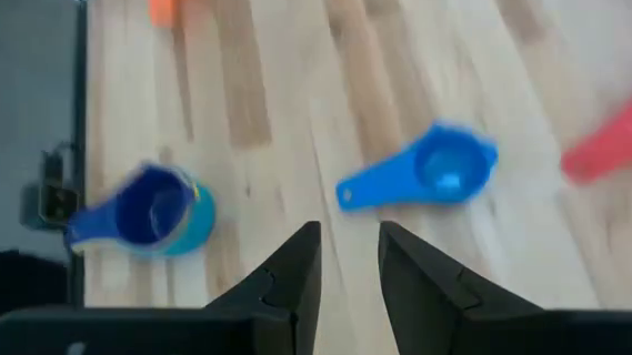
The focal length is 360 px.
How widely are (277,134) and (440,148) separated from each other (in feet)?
0.547

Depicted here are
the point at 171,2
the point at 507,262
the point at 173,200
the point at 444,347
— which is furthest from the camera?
the point at 171,2

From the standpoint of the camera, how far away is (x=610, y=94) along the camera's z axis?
1.069 ft

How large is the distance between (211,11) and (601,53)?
0.431 meters

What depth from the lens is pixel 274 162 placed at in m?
0.377

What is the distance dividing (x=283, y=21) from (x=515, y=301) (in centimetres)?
42.6

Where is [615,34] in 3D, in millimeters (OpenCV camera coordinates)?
(287, -137, 340)

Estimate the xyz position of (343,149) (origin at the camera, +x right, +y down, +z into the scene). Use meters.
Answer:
(0.028, -0.029, 0.365)

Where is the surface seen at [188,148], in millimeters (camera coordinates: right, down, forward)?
(-144, -33, 405)

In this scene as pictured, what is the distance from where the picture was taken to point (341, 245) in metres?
0.338

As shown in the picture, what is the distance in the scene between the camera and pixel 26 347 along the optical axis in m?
0.034

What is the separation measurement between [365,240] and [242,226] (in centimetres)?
12.5

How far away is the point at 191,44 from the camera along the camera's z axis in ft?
1.465

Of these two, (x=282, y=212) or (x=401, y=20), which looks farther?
(x=401, y=20)

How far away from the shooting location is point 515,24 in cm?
36.4

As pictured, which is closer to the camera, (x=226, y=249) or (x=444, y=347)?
(x=444, y=347)

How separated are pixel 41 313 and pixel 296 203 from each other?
0.325 metres

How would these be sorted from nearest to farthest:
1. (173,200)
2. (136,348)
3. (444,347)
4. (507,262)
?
(136,348) < (444,347) < (507,262) < (173,200)

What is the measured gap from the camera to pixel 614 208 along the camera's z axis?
300mm

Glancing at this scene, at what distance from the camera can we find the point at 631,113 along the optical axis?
29.4cm

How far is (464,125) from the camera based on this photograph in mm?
346

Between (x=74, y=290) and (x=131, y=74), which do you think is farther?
(x=131, y=74)

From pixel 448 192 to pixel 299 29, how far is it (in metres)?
0.252
